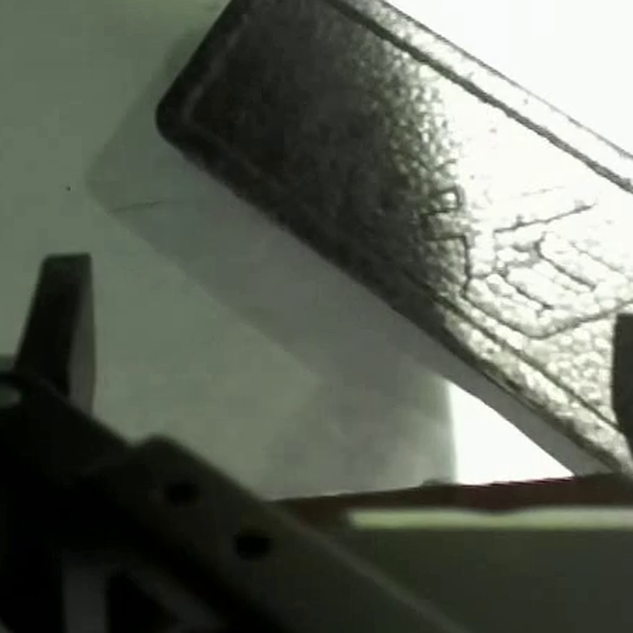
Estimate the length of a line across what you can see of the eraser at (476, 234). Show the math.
Physical size ≈ 5.0 cm
Edge pixels: (415, 324), (560, 113)
Size in pixels = √((560 − 415)² + (324 − 113)²) = 256 px
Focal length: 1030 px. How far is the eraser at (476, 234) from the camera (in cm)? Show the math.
Distance = focal length × physical size ÷ size in pixels = 1030 × 5.0 ÷ 256 = 20.1 cm
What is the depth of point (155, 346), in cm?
24.7
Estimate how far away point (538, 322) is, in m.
0.200
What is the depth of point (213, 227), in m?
0.247
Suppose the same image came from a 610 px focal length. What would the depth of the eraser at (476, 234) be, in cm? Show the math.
Distance = focal length × physical size ÷ size in pixels = 610 × 5.0 ÷ 256 = 11.9 cm
